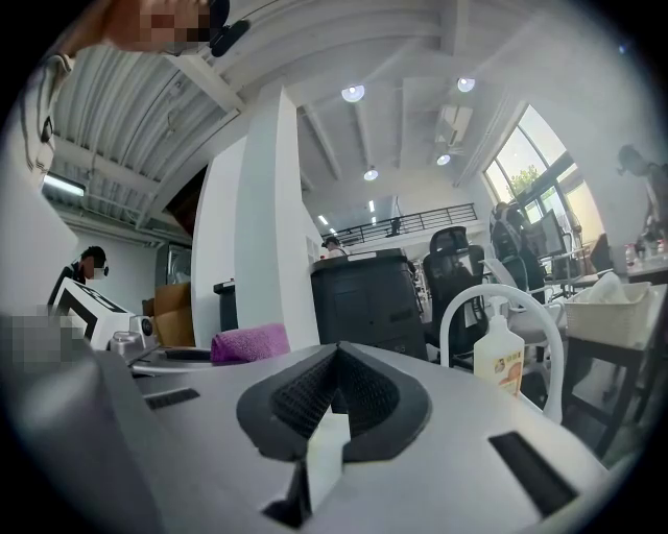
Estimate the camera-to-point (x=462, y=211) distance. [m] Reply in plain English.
Approximately 4.8 m.
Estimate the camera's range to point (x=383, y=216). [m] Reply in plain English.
It's roughly 6.4 m from the lens.
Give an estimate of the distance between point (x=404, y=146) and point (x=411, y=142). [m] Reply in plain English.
About 0.3 m apart.
